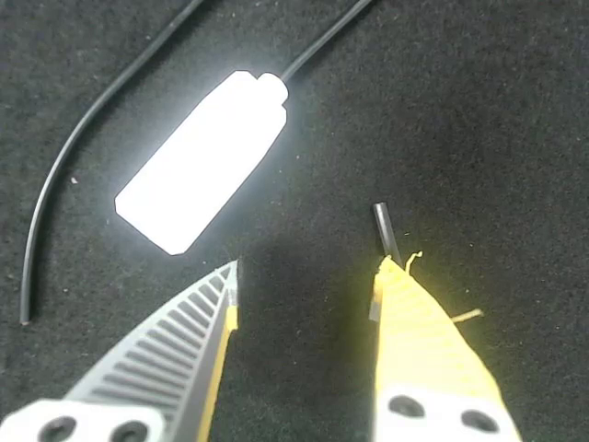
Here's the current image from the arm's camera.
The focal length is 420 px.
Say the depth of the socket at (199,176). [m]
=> 0.103 m.
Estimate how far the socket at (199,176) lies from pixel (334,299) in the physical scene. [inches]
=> 2.8 in.
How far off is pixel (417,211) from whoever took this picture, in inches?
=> 5.8 in.
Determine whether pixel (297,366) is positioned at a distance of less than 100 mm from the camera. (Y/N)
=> N.
